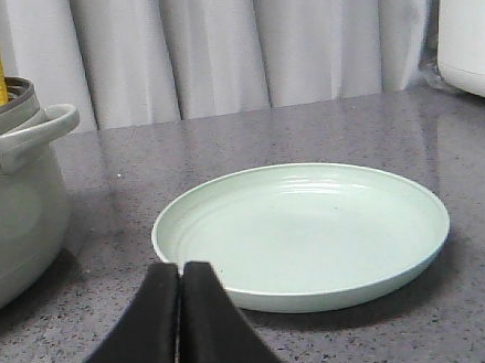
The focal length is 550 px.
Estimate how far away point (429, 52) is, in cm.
73.2
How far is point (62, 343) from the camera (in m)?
0.333
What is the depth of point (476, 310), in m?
0.305
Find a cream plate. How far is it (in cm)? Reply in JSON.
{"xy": [299, 237], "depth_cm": 39.8}
